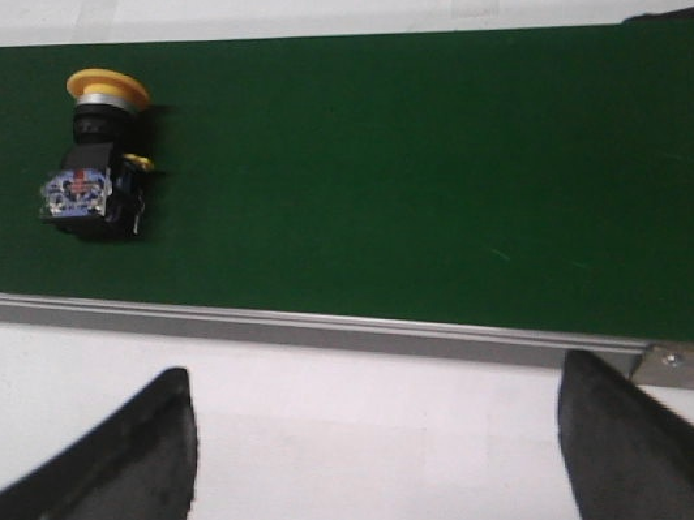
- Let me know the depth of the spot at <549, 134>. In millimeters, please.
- Depth: 291 mm.
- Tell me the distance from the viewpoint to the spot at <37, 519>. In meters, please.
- Roughly 0.071 m.
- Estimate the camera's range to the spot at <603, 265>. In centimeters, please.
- About 26.4 cm.
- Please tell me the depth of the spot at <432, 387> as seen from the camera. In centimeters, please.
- It's roughly 33.6 cm from the lens.
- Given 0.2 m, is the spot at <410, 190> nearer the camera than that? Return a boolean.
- false
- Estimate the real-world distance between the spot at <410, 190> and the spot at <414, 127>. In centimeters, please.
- They're about 3.4 cm apart.
